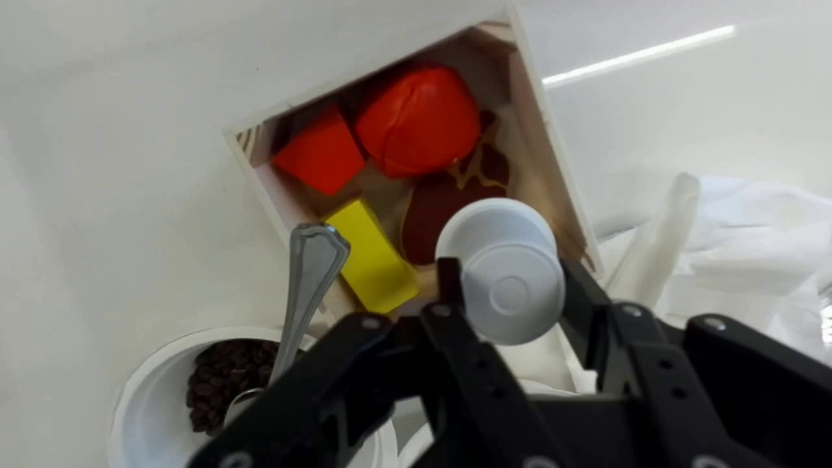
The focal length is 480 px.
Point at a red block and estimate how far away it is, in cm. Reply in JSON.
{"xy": [323, 155], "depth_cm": 22.2}
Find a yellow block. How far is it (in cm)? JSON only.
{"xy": [370, 257], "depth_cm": 24.8}
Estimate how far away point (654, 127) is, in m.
0.27
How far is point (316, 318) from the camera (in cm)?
24.0
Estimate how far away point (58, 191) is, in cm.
27.0
